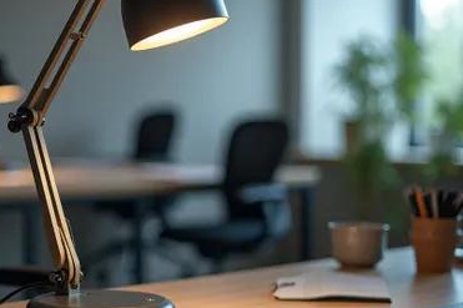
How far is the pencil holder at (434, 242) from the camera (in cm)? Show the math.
Edge pixels: (434, 218), (434, 274)
True size ≈ 10.2 cm
Size in pixels = 274 - 218 = 56 px
Focal length ≈ 1130 px
Distance = focal length · true size / size in pixels = 1130 · 10.2 / 56 = 205.8 cm
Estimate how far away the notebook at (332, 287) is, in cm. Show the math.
Edge pixels: (274, 285), (387, 287)
True size ≈ 18.2 cm
Size in pixels = √((387 - 274)² + (287 - 285)²) = 113 px
Distance = focal length · true size / size in pixels = 1130 · 18.2 / 113 = 182.0 cm
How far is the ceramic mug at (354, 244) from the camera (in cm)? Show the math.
Edge pixels: (330, 241), (387, 241)
True size ≈ 10.6 cm
Size in pixels = 387 - 330 = 57 px
Distance = focal length · true size / size in pixels = 1130 · 10.6 / 57 = 210.1 cm
